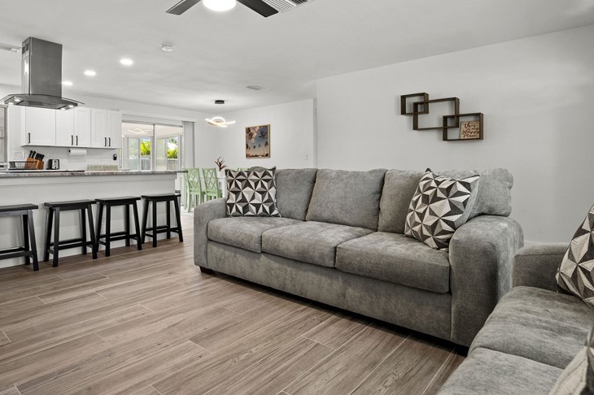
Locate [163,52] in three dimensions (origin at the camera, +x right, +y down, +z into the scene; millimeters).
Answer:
(-1709, -1846, 4528)

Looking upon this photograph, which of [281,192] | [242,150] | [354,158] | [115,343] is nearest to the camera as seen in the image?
[115,343]

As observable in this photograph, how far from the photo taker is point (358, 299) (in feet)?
8.13

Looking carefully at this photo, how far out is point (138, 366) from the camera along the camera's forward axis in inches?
74.2

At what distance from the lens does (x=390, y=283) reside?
2.35 metres

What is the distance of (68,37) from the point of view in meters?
3.87

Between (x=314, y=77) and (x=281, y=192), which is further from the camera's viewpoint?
(x=314, y=77)

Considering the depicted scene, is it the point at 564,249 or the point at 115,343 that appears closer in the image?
the point at 564,249

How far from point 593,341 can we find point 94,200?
448cm

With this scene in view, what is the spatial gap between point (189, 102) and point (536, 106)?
6.22 metres

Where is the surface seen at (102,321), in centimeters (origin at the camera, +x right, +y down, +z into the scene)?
(-126, 80, 238)

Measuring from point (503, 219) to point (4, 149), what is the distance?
716 cm

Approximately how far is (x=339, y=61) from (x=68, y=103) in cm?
352

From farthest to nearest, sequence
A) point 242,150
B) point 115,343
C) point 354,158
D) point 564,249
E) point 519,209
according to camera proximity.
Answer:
point 242,150 > point 354,158 > point 519,209 > point 115,343 > point 564,249

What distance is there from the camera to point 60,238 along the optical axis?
13.1 ft

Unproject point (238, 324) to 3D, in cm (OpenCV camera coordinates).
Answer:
(-38, 79, 240)

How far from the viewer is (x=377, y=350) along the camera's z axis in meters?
2.15

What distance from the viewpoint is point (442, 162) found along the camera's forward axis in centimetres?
504

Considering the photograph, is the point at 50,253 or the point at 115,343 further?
the point at 50,253

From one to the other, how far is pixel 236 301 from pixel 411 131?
11.7ft

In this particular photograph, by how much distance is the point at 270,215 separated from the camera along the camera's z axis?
349cm

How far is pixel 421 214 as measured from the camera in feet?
8.20

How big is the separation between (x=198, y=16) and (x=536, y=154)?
13.0ft
